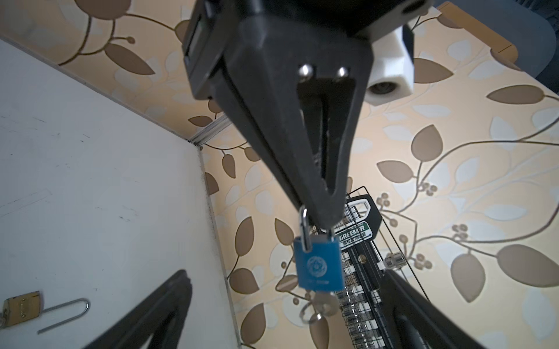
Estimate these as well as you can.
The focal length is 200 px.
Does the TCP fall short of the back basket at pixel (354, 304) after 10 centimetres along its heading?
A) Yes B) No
A
